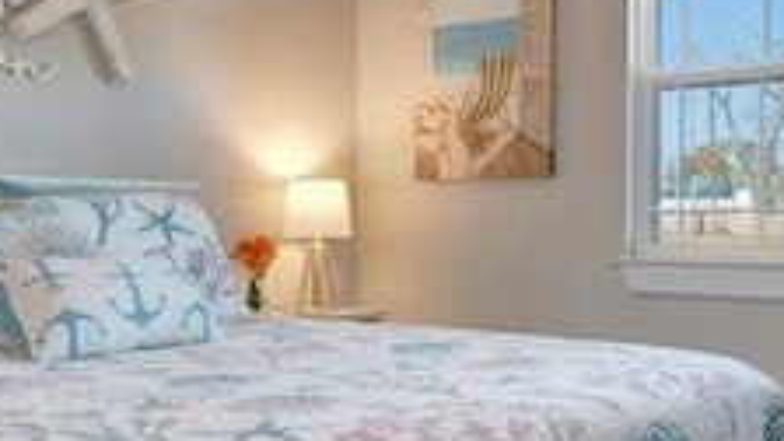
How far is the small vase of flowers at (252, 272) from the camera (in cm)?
332.7
